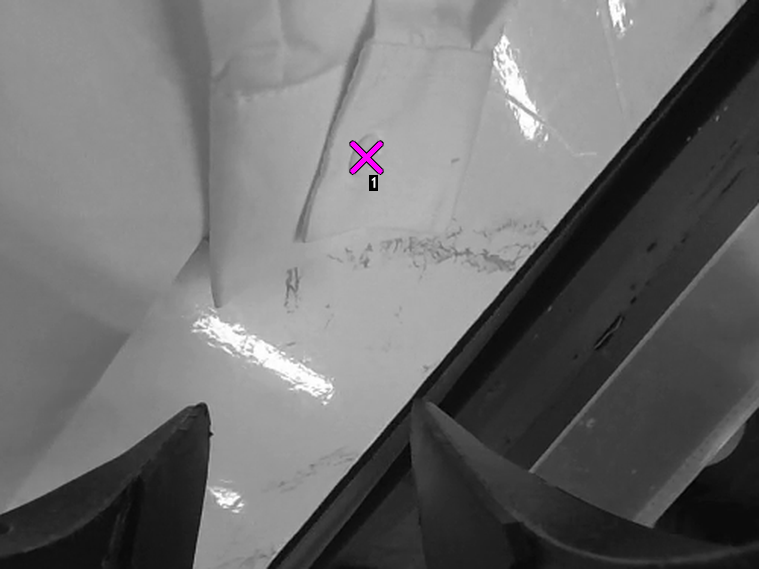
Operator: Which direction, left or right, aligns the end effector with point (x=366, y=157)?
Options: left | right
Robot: right
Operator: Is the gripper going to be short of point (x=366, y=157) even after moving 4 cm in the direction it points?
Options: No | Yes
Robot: Yes
